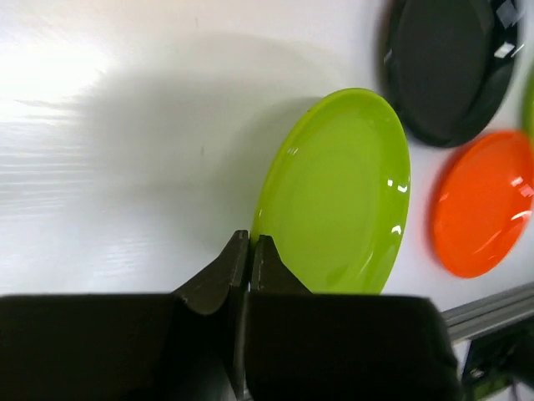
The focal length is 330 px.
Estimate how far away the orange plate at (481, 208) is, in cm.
32.6
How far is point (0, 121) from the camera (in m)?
0.159
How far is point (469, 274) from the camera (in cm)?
34.0
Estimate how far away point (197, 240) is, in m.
0.218
